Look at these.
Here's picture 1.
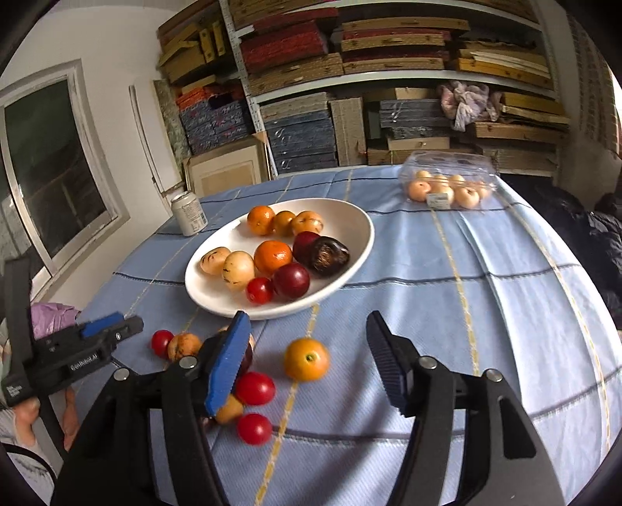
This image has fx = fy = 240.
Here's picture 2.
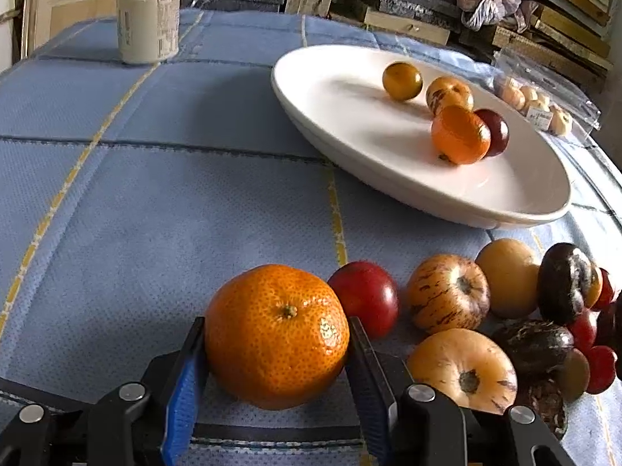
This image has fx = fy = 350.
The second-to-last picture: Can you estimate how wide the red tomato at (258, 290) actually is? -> Looks like 2.9 cm.
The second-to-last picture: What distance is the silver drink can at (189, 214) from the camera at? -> It's roughly 46.0 cm from the lens.
